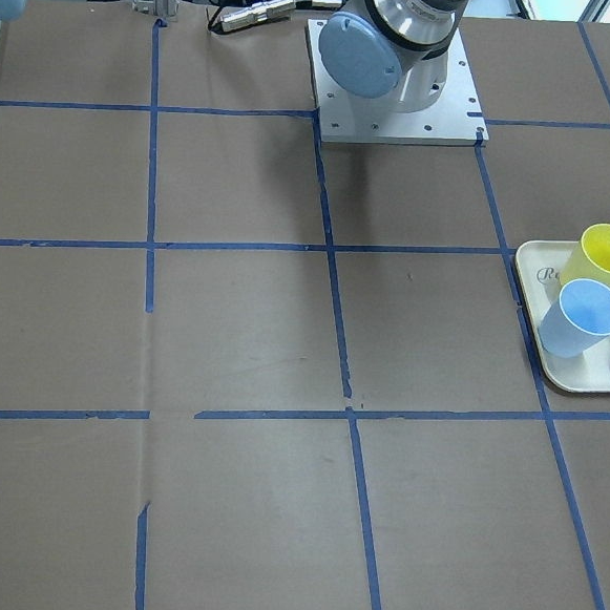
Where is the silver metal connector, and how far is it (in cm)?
(261, 11), 118.2 cm
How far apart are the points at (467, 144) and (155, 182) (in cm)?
46.6
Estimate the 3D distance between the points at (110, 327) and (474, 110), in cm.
64.1
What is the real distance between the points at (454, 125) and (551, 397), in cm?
43.4
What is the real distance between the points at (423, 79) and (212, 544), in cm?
71.8
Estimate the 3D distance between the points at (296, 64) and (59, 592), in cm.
83.4
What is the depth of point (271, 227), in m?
0.993
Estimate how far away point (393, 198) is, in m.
1.033
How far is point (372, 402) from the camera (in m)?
0.870
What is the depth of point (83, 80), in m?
1.111
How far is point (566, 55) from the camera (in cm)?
118.4
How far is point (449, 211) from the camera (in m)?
1.026
